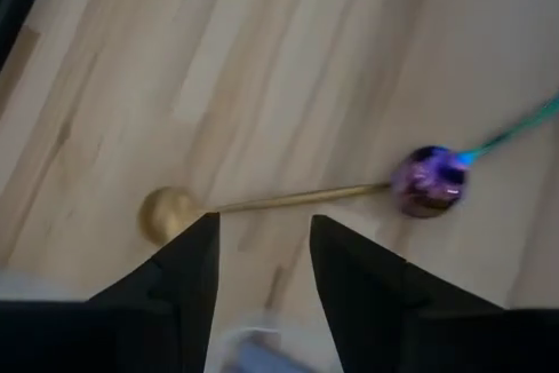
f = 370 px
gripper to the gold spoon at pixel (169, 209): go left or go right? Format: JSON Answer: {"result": "left"}
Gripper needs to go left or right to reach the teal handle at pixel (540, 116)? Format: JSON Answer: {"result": "right"}
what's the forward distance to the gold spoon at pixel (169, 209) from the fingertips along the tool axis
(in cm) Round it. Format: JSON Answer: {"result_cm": 12}
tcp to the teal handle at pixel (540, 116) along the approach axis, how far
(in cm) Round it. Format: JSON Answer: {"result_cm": 15}
